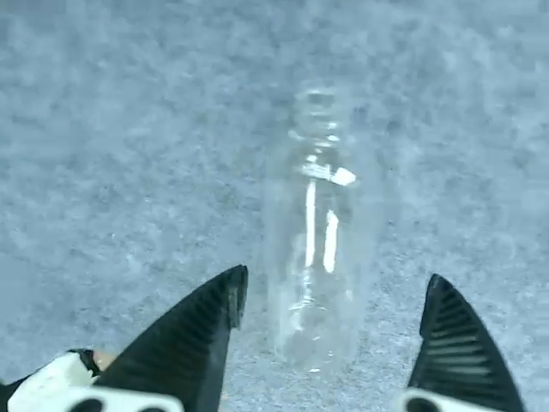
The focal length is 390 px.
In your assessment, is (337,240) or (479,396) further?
(337,240)

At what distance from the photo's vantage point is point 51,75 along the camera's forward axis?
149 mm

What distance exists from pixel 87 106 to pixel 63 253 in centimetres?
7.6

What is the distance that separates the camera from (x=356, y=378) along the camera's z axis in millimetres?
211

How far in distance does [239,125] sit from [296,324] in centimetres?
10.4

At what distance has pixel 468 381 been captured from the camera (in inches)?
3.06

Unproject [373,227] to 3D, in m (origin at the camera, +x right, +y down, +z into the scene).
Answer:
(0.039, 0.009, 0.168)

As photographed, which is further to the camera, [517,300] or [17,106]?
[517,300]

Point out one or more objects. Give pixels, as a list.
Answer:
- clear uncapped bottle (316, 248)

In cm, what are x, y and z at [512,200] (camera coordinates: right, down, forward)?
(9.3, -0.2, 15.8)

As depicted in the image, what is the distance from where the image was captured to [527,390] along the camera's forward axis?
203 mm

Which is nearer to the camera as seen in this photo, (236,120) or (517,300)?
(236,120)

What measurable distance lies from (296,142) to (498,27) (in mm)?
80

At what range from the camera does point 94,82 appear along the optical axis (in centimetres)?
14.9

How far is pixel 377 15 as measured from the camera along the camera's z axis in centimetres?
13.3

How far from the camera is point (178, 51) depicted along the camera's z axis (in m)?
0.142

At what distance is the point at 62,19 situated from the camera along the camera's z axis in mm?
140

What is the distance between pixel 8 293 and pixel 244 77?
0.167 metres
